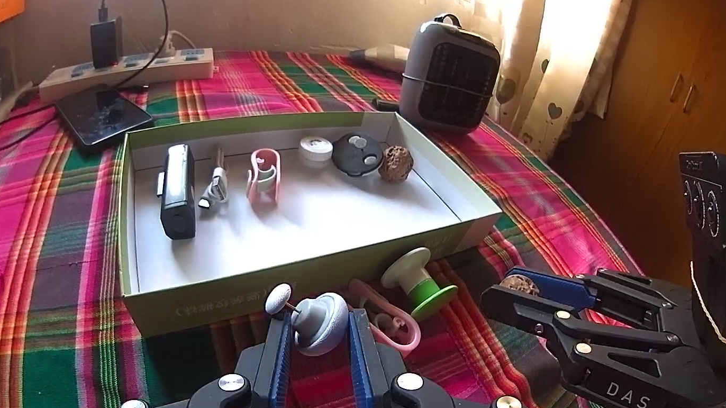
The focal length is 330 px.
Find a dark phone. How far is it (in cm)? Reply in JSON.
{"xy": [96, 116], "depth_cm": 25.9}
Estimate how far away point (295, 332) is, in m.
0.116
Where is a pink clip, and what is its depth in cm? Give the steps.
Position in the image: (264, 176)
Edges: (248, 175), (280, 178)
Span in the image = √((280 − 248)² + (178 − 175)²) = 32 px
Actual span ≈ 2.2 cm
Distance = focal length × actual span / span in the image = 330 × 2.2 / 32 = 22.7 cm
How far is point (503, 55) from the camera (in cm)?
44.4
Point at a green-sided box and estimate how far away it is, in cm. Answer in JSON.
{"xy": [334, 228], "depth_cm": 21.7}
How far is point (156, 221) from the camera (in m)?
0.192
